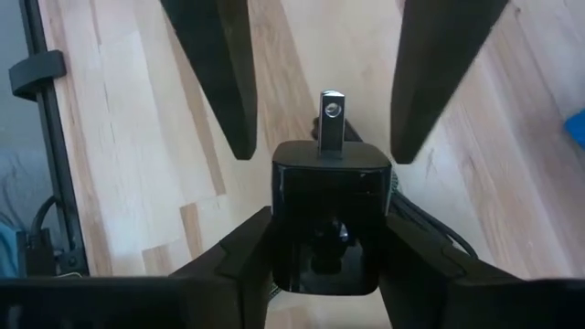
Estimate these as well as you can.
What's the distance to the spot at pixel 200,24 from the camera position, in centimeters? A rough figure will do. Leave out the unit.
6

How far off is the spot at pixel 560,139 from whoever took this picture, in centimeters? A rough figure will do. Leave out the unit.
21

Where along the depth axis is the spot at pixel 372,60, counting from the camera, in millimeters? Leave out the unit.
237

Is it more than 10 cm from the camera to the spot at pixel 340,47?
yes

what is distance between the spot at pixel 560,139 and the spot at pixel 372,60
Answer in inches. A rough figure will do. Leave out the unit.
6

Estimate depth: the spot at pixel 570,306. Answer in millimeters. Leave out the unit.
36

